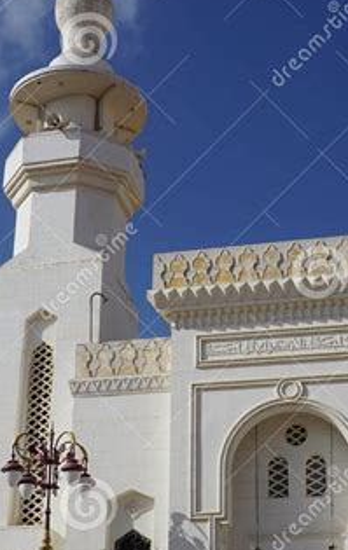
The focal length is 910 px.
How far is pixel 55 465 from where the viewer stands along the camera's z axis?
16.5m

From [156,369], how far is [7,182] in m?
7.28

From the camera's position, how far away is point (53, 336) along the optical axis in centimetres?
2015

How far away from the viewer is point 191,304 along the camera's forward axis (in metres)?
17.7

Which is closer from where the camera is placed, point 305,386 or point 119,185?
point 305,386

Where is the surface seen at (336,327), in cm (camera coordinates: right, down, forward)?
(304, 97, 1694)

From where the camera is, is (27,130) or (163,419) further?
(27,130)

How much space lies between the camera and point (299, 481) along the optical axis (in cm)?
1661

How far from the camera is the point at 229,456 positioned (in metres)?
16.5

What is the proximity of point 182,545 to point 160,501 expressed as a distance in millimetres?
1193

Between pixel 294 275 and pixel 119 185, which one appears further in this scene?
pixel 119 185

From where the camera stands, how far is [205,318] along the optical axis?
1776 centimetres

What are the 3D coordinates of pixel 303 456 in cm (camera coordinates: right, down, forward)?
(243, 339, 1675)

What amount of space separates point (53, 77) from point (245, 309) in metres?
8.72

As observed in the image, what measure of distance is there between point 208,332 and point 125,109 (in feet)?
26.1

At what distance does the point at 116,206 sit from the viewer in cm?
2232

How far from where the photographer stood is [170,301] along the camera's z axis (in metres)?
17.7

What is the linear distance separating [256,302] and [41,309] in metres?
5.46

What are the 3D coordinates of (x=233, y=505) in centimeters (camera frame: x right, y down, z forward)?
(111, 429, 1657)

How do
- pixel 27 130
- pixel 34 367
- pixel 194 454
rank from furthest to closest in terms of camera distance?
pixel 27 130, pixel 34 367, pixel 194 454

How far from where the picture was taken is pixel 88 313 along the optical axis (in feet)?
65.6

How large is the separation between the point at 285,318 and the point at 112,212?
6413 millimetres

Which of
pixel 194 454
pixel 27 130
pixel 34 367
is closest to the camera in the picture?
pixel 194 454
